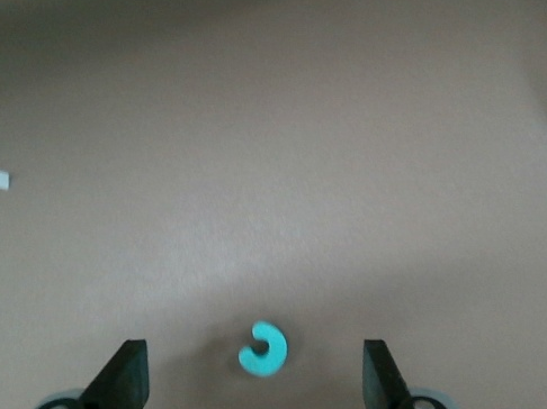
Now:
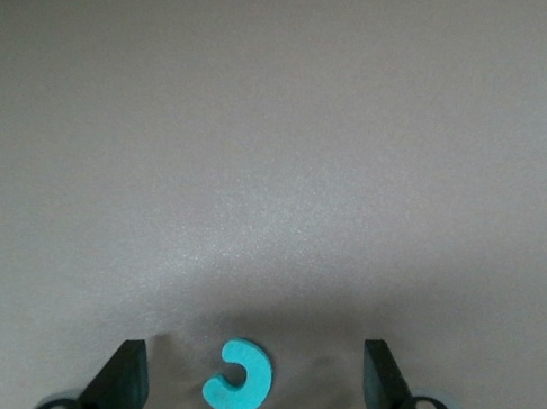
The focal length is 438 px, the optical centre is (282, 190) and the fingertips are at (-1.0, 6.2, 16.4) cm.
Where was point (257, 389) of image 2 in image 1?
[277, 357]
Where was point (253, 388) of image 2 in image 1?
[274, 356]
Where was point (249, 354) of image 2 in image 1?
[270, 332]
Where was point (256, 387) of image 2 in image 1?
[276, 355]
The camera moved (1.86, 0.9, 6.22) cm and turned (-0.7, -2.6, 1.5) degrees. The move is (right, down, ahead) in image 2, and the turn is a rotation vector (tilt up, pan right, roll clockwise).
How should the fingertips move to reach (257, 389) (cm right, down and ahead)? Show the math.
Same point in image 1: (277, 357)
Lens distortion: small
Corrected for the turn = (277, 357) rotated by (0.7, 2.6, -1.5) degrees = (301, 351)
Parallax in x = 301 - 257 = 44 px
Pixels from centre = 301 - 282 = 19 px
Depth = (focal length × move right - pixels from centre × move ahead) / parallax = (438 × 1.86 - 19 × 6.22) / 44 = (814.68 - 118.18) / 44 = 696.5 / 44 = 15.8 cm
Right of the camera = (x - centre x) × depth / focal length = (257 - 282) × 15.8 / 438 = -0.9 cm
Down from the camera = (y - centre y) × depth / focal length = (389 - 190) × 15.8 / 438 = 7.2 cm
Offset = (right, down, depth) - fingertips = (-0.9, 7.2, 15.8) - (-1.0, 6.2, 16.4) = (0.1, 1.0, -0.6) cm
Is that point where the fingertips would close? yes
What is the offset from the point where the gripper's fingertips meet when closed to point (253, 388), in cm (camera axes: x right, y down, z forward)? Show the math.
Same point in image 1: (274, 356)
Lens distortion: small
Corrected for the turn = (274, 356) rotated by (0.7, 2.6, -1.5) degrees = (298, 350)
Parallax in x = 298 - 253 = 45 px
Pixels from centre = 298 - 282 = 16 px
Depth = (focal length × move right - pixels from centre × move ahead) / parallax = (438 × 1.86 - 16 × 6.22) / 45 = (814.68 - 99.52) / 45 = 715.16 / 45 = 15.9 cm
Right of the camera = (x - centre x) × depth / focal length = (253 - 282) × 15.9 / 438 = -1.1 cm
Down from the camera = (y - centre y) × depth / focal length = (388 - 190) × 15.9 / 438 = 7.2 cm
Offset = (right, down, depth) - fingertips = (-1.1, 7.2, 15.9) - (-1.0, 6.2, 16.4) = (-0.1, 1.0, -0.5) cm
Is that point where the fingertips would close? yes
